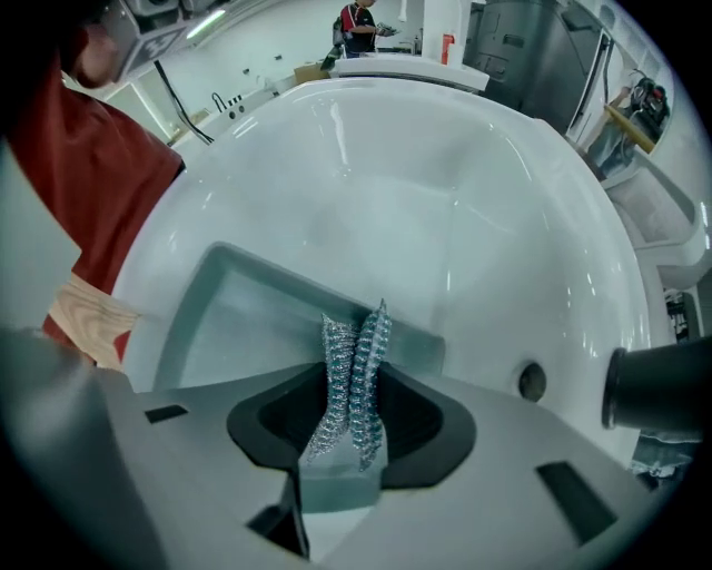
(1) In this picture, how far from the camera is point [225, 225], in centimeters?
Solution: 11.7
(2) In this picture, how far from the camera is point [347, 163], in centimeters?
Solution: 19.8
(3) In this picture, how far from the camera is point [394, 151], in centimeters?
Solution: 18.0
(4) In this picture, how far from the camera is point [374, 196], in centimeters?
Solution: 19.2
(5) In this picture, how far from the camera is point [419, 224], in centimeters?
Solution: 18.1
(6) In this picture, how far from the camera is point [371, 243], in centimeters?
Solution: 17.3
